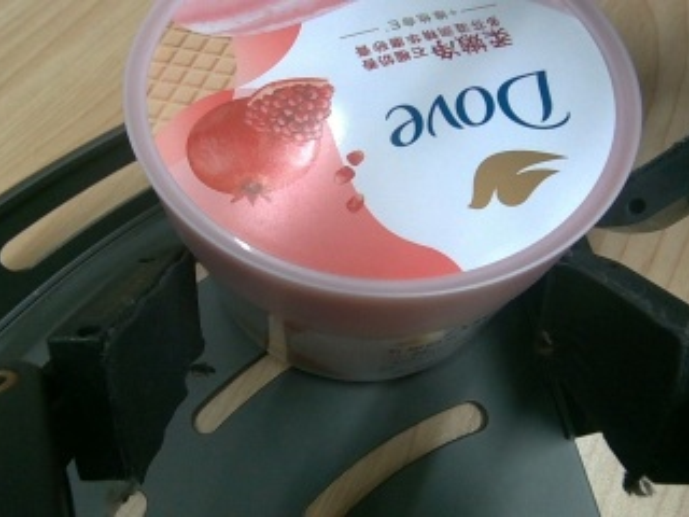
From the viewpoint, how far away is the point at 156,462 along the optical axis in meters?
0.125

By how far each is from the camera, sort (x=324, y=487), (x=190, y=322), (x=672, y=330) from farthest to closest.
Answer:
(x=324, y=487), (x=190, y=322), (x=672, y=330)

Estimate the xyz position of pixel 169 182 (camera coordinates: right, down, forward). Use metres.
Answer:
(-0.026, -0.011, 0.069)

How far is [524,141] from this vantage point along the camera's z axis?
0.075m

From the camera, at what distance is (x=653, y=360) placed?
0.067m

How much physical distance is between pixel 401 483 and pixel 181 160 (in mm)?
100

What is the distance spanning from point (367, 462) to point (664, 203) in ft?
0.303

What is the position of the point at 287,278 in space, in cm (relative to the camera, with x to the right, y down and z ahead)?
(-0.8, 0.3, 6.2)

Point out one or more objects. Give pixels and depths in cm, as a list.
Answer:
- tub (377, 162): 7.1 cm

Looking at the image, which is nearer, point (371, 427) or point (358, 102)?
point (358, 102)

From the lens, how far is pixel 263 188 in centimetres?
6.8

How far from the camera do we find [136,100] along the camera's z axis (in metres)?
0.075

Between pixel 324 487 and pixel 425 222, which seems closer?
pixel 425 222

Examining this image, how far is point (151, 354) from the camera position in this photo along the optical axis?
0.074 metres

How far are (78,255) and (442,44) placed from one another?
12.6cm

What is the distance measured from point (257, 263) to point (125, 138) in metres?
0.089

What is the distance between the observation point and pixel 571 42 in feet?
0.276

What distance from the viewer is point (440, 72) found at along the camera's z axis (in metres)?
0.080
